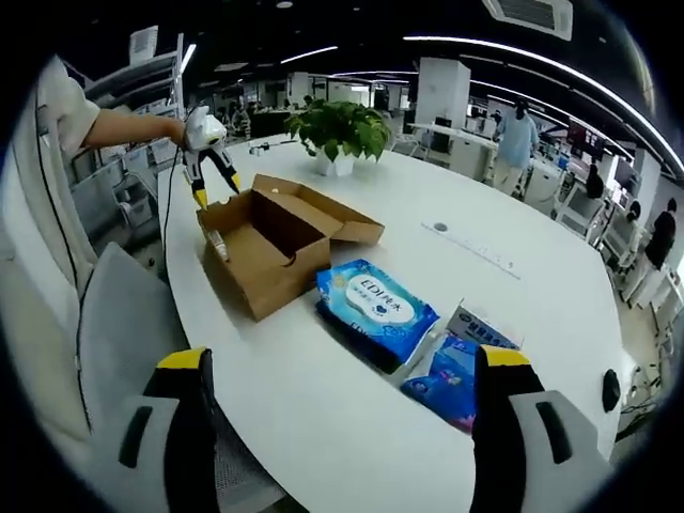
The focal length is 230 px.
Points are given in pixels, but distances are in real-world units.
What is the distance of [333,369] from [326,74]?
7.17 metres

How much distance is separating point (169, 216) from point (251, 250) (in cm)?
44.5

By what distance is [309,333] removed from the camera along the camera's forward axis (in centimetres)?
31.4

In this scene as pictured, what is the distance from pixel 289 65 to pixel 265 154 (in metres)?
6.14

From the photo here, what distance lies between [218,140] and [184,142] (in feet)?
0.25

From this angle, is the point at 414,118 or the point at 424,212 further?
the point at 414,118

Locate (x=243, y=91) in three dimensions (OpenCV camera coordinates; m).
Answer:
(-2.776, -4.474, 4.622)

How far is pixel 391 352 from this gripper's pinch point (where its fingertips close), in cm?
14.3

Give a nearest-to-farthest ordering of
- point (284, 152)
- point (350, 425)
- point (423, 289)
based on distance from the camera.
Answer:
point (350, 425)
point (423, 289)
point (284, 152)

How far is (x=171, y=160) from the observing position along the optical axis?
1.57 meters

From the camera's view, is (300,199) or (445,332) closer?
(445,332)

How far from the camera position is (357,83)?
4.91 m

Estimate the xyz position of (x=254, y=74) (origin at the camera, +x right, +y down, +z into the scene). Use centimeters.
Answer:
(-247.0, -499.1, 447.8)

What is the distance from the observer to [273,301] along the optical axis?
0.33 m

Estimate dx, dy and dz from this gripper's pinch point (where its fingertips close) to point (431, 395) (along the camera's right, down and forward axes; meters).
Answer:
(0.094, 0.117, 0.088)

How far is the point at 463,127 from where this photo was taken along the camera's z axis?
14.670 feet

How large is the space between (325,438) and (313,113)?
2.541ft

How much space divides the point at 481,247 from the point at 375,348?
402 mm

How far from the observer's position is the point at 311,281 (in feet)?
1.21

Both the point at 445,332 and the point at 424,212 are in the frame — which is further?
the point at 424,212

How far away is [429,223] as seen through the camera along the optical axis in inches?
22.13

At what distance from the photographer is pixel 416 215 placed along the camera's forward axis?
595mm

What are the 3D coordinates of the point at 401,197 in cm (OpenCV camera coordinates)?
(18.5, -17.6, 68.7)

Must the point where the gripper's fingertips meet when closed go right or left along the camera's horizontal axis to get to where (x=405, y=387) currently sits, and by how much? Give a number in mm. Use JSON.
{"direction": "right", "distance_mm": 67}

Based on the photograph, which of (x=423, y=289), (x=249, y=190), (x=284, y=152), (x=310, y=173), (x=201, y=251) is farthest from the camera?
(x=284, y=152)

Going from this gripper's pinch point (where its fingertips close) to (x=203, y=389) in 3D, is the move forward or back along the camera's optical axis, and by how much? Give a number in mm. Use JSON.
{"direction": "back", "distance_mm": 63}

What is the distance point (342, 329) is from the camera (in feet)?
1.00
